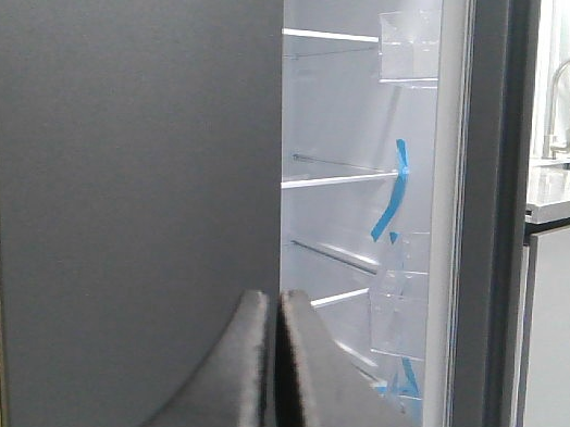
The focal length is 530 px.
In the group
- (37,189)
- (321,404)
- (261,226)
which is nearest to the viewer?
(321,404)

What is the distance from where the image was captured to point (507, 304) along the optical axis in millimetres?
806

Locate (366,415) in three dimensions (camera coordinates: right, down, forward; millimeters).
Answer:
(10, 24, 66)

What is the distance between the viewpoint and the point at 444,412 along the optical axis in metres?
0.846

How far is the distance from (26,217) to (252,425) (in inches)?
23.23

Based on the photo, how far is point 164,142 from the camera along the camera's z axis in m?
0.653

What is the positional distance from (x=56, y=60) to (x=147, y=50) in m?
0.103

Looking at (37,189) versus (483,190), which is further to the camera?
(483,190)

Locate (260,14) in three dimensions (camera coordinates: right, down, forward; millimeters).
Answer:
(-32, -258, 682)

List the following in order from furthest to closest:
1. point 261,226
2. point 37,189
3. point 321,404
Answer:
point 261,226
point 37,189
point 321,404

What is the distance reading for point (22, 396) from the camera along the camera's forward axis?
1.974 feet

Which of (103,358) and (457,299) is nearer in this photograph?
(103,358)

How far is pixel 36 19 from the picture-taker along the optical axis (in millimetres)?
566

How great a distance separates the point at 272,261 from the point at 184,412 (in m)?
0.684

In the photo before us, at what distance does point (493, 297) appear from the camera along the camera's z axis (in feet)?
2.579

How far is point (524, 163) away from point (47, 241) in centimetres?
61.5

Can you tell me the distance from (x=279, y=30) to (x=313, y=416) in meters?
0.688

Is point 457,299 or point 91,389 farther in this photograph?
point 457,299

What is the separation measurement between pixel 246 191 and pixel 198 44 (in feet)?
0.653

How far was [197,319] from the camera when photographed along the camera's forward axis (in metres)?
0.703

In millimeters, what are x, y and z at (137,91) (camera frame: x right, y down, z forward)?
(-175, -145, 628)

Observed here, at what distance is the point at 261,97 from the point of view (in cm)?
70.1

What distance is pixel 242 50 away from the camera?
68.0 centimetres
